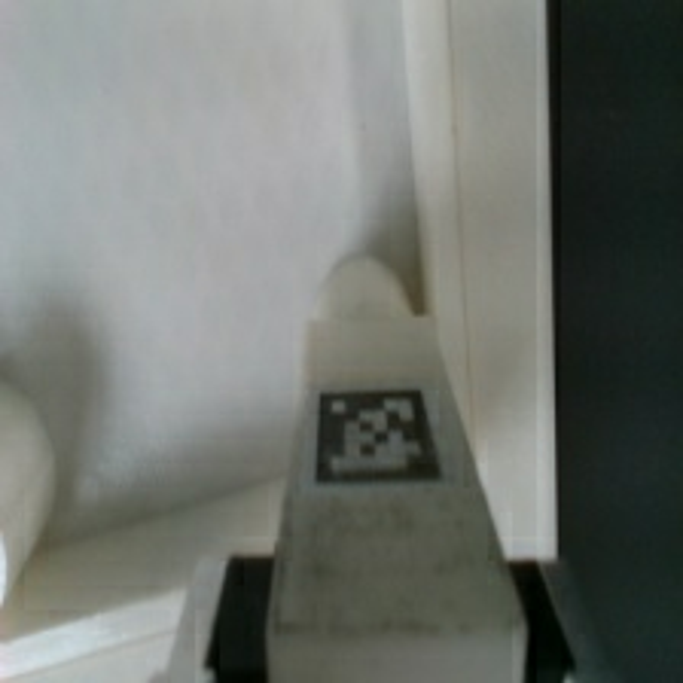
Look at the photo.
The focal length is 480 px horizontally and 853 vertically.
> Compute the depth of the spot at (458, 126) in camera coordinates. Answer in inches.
Its depth is about 4.3 in.
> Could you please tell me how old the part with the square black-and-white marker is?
Sorry, I can't tell its age.
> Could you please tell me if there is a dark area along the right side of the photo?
Yes, there is a large dark area along the right side.
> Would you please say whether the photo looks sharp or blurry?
The photo looks rather blurry, with soft edges and little fine detail.
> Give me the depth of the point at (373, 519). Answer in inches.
The depth is 2.6 in.
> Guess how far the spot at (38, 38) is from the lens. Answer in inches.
The spot at (38, 38) sits about 5.0 in away.
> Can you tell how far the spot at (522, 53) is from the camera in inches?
Somewhere near 4.2 in.
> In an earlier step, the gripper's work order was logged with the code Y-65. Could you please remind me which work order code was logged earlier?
The work order code logged earlier was Y-65.
